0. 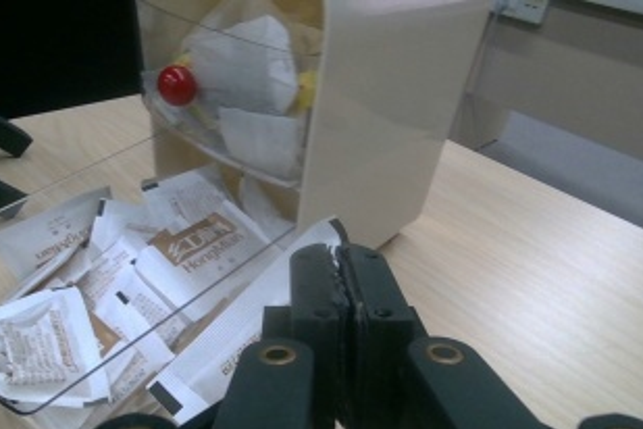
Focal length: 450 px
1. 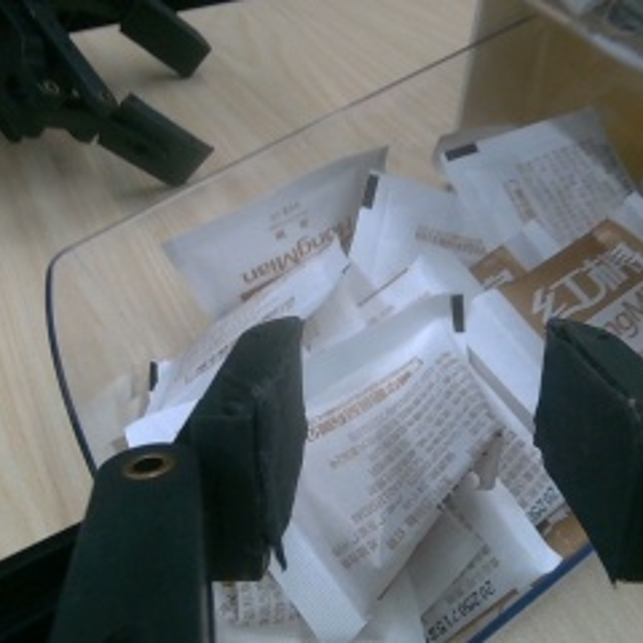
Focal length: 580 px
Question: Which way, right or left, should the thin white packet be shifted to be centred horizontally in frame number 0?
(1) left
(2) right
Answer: (2) right

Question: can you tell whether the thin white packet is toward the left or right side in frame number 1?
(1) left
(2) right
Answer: (2) right

